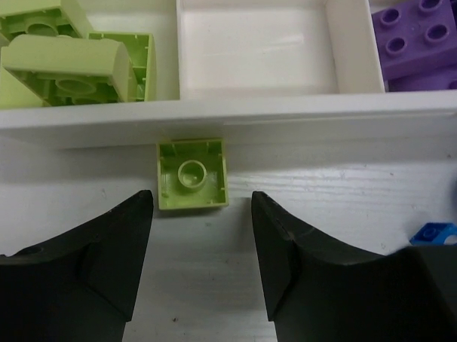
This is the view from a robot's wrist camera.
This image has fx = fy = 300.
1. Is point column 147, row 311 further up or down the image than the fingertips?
Point column 147, row 311 is further down in the image.
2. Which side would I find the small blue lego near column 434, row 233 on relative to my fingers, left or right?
right
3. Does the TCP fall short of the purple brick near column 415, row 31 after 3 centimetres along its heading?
Yes.
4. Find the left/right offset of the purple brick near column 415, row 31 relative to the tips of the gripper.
Roughly 101 millimetres to the right.
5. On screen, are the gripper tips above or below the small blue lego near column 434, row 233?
In the picture, the gripper tips are above the small blue lego near column 434, row 233.
